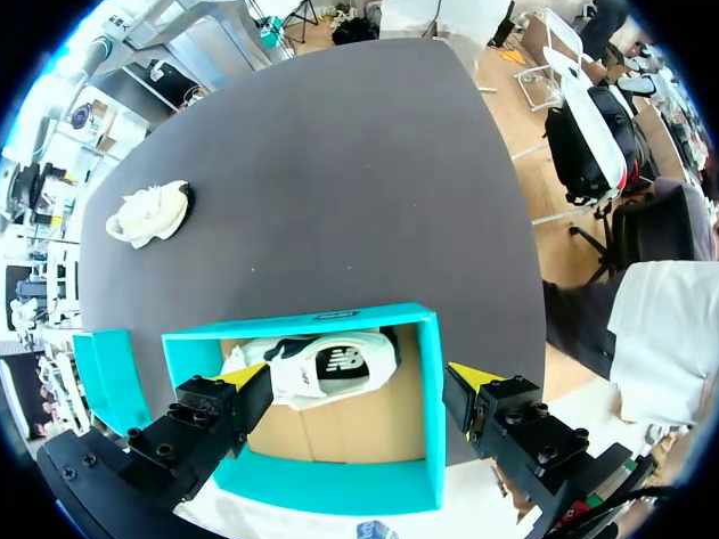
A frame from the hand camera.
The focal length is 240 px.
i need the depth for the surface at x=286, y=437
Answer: 35.8 cm
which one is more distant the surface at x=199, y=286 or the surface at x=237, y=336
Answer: The surface at x=199, y=286
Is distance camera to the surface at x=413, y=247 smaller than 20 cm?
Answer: No
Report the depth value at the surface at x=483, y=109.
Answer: 36.7 cm
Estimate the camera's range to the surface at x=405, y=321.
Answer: 22.2 cm
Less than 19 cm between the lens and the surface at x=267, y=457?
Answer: No
